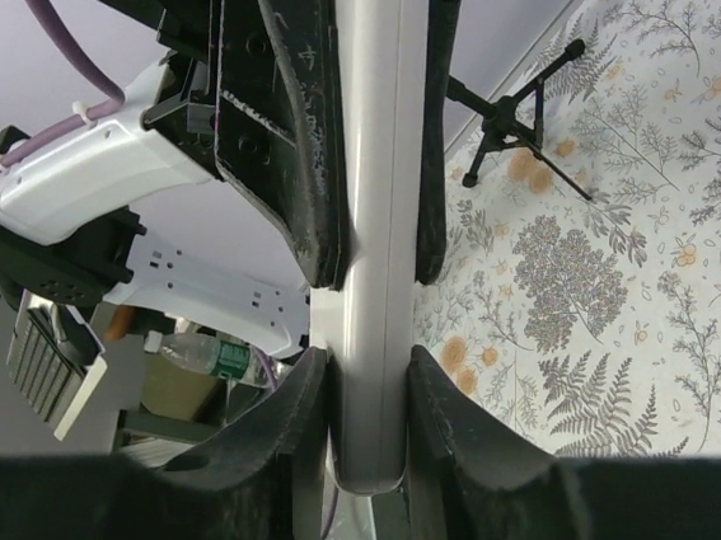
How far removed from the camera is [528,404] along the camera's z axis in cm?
48.1

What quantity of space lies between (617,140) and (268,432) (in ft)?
1.64

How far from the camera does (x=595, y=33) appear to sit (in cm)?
56.4

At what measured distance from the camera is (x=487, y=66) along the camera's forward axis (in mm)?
740

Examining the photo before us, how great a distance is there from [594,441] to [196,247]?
704 mm

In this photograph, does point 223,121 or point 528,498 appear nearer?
point 528,498

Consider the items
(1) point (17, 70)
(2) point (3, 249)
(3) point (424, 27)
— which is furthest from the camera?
(1) point (17, 70)

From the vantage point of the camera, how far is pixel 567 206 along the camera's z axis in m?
0.52

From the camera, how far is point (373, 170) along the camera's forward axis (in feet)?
0.39

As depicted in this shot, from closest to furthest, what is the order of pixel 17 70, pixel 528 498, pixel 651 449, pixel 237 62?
pixel 528 498, pixel 237 62, pixel 651 449, pixel 17 70

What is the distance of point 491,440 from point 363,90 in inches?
3.04

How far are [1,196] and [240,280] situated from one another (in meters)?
0.22

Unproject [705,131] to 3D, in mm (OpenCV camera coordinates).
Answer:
(268, -108, 422)

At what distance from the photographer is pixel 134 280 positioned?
1.564 feet

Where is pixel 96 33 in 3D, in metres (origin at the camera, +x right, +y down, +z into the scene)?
(-0.318, -0.284, 0.670)

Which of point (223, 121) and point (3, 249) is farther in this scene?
point (3, 249)

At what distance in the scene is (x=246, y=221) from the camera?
35.35 inches

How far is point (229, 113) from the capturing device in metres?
0.17

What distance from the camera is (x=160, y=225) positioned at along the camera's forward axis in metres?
0.89

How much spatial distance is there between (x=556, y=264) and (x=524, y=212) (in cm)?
8.2

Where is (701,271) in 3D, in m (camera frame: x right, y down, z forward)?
(0.245, 0.001, 0.387)

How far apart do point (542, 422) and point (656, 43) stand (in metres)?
0.35
